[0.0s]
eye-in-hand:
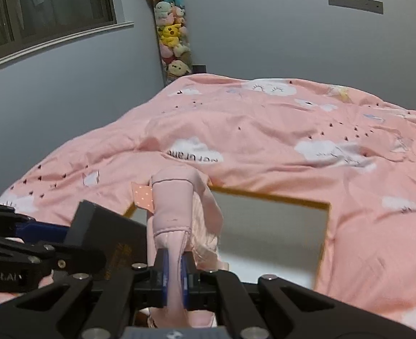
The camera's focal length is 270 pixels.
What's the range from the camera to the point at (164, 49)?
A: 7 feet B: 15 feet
A

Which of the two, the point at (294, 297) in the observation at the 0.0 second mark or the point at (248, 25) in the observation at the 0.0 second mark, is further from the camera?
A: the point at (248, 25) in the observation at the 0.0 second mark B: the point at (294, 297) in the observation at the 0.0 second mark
A

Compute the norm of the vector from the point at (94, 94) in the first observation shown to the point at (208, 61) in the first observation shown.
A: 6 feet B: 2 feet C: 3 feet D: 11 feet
C

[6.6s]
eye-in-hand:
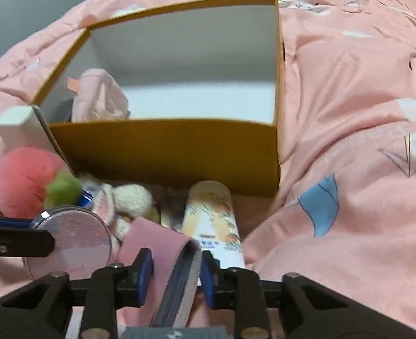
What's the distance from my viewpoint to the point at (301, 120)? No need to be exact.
1 foot

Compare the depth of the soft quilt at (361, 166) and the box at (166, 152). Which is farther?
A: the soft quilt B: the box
B

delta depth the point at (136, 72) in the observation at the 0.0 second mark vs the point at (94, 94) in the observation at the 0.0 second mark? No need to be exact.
1 foot

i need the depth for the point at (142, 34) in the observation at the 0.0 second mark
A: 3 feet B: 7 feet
B

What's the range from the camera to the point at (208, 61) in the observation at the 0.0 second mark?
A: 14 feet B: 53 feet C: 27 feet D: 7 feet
D

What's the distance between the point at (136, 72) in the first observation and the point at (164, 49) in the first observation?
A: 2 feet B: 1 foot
B

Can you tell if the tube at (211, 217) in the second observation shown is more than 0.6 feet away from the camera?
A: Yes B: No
A

